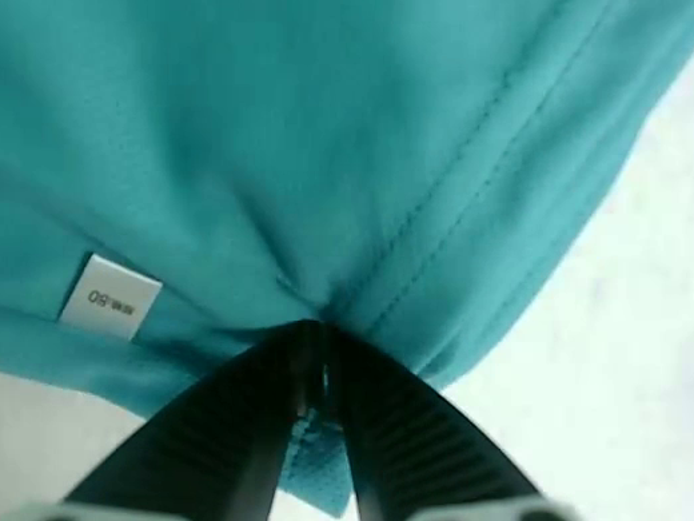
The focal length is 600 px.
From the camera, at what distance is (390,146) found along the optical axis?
0.116 m

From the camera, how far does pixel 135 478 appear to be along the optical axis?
0.087 m

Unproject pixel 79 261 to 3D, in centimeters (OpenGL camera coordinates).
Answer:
(-5.4, 0.0, -12.3)

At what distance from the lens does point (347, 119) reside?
116 mm

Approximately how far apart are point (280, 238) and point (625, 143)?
7.4 cm

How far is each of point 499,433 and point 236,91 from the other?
9.5 centimetres

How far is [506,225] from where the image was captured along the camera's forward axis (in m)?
0.118

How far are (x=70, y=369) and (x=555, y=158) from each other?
0.107 meters

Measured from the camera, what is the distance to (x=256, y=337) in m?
0.129

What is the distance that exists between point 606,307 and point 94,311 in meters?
0.110

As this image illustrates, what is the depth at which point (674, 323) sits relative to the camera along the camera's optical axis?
13.6 centimetres

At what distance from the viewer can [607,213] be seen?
0.129 metres

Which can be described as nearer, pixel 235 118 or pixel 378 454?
pixel 378 454

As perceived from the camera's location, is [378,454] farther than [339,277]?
No

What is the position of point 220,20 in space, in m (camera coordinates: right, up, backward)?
(-0.023, 0.044, -0.111)

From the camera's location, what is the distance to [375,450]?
0.311 ft

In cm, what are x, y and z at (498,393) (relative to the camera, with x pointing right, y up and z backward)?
(3.5, -3.0, -13.7)

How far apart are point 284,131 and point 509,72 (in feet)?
0.145

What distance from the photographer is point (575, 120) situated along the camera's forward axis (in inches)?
4.53

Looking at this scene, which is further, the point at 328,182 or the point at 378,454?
the point at 328,182

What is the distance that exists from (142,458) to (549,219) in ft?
0.284
